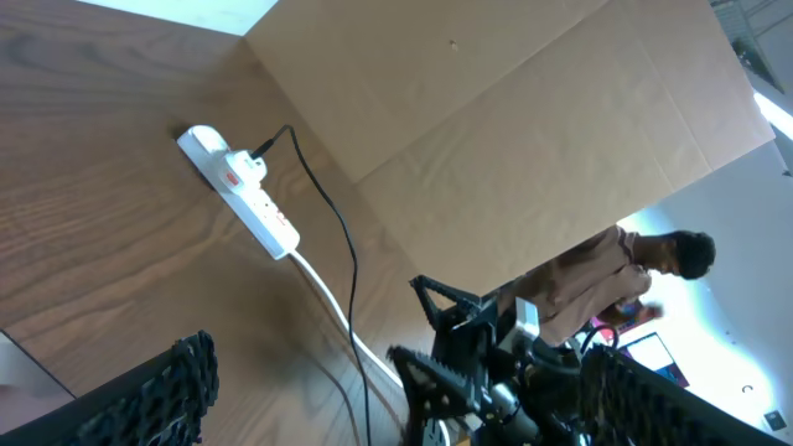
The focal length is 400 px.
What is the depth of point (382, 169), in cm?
95.5
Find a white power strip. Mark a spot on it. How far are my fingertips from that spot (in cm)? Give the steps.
Where the fingertips would meet: pixel (395, 366), depth ≈ 9.5 cm
White power strip: pixel (202, 143), depth ≈ 51.9 cm
Ahead = object depth - fingertip depth = 51.9 - 9.5 = 42.4 cm
Right of the fingertips ≈ -25.4 cm
Down from the fingertips ≈ -13.8 cm
Total distance = √(ahead² + right² + down²) = √(42.4² + (-25.4)² + (-13.8)²) = 51.3 cm
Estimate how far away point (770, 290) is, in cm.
328.9
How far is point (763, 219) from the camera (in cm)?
317.0
